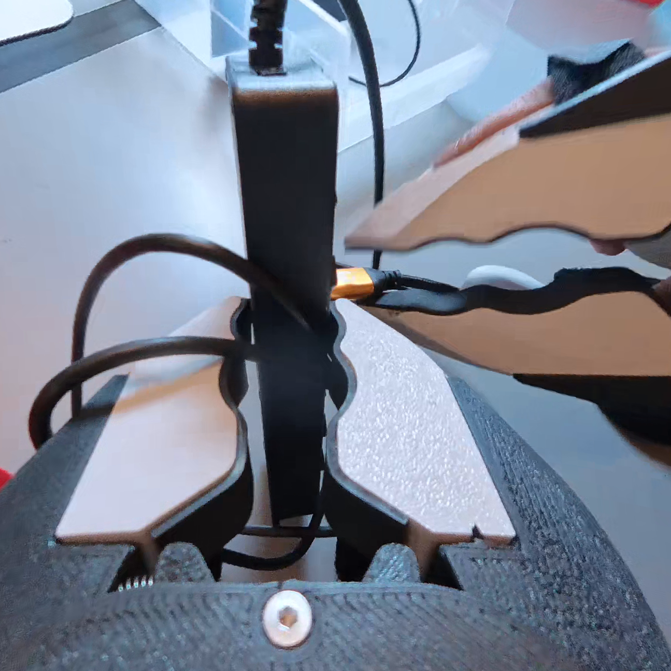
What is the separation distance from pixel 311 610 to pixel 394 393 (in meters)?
0.05

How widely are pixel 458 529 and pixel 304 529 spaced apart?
133 millimetres

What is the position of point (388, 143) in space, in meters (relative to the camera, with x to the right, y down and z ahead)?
(0.043, -0.168, 0.373)

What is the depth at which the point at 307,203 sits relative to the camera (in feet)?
0.30

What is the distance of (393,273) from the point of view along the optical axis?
154 mm

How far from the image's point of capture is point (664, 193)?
0.350 feet

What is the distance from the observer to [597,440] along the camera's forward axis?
288mm

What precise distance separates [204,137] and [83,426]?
300mm

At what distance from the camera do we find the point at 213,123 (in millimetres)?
323

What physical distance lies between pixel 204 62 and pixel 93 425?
15.06 inches

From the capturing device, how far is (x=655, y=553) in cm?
26.2

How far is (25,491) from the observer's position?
0.06 m

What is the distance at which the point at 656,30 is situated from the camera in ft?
2.33

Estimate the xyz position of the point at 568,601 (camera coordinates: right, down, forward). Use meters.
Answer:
(0.030, 0.035, 0.059)

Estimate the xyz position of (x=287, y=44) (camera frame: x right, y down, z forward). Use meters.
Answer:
(-0.034, -0.196, 0.278)

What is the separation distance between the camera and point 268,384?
0.394 feet
